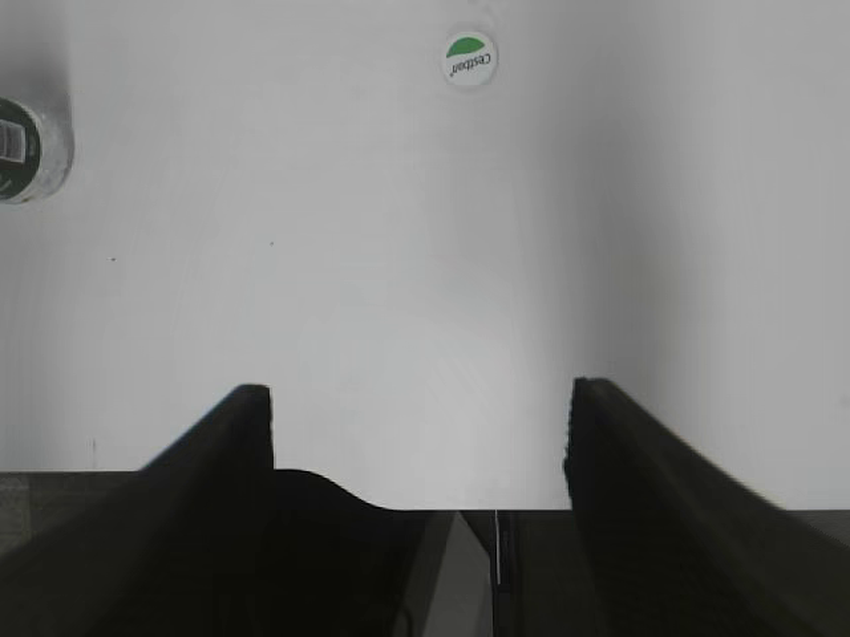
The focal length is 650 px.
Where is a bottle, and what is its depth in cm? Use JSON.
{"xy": [31, 147], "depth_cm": 35.7}
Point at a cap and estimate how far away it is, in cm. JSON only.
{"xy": [470, 60], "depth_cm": 35.2}
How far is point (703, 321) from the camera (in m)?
0.351
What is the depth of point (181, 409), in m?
0.394
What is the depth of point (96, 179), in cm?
39.3
